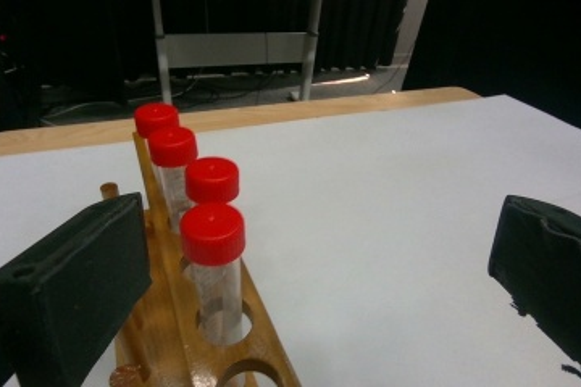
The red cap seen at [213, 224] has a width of 2 cm.
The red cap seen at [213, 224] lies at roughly 11 cm from the camera.
